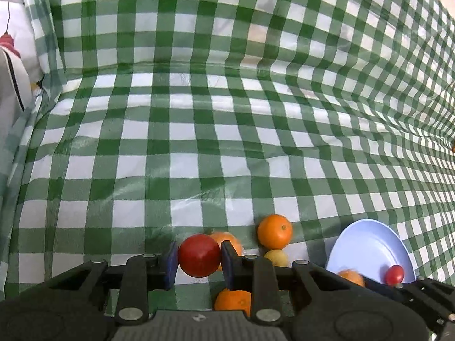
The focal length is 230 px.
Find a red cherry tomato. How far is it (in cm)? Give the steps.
Position in the image: (199, 255)
Edges: (199, 233), (199, 277)
Size in the image = 277 - 233 = 44 px
Real size ≈ 2.8 cm
Distance = focal length × real size / size in the image = 230 × 2.8 / 44 = 14.6 cm
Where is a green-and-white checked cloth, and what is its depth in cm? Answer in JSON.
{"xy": [194, 106], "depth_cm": 32.1}
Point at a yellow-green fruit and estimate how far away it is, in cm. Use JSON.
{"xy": [278, 256], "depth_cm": 22.0}
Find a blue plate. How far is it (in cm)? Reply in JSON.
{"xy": [367, 246], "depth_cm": 25.0}
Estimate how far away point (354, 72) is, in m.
0.375
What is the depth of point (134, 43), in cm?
30.4
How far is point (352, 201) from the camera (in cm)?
28.6
